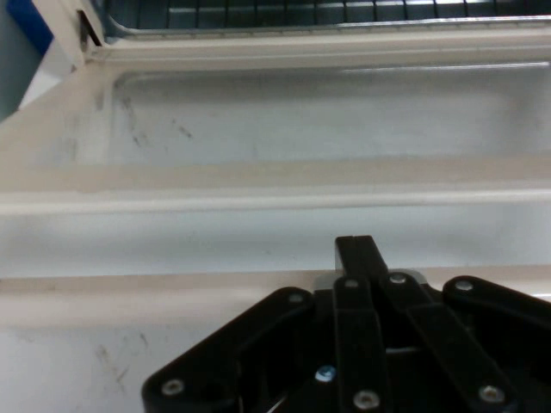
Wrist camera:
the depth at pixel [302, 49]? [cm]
Roughly 41.4 cm
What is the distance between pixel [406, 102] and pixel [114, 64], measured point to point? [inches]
Roughly 9.8 in
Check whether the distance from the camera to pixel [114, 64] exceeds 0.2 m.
Yep
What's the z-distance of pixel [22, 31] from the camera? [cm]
Roughly 68.8 cm
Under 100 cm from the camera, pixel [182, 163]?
Yep
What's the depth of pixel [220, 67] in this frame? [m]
Roughly 0.435 m
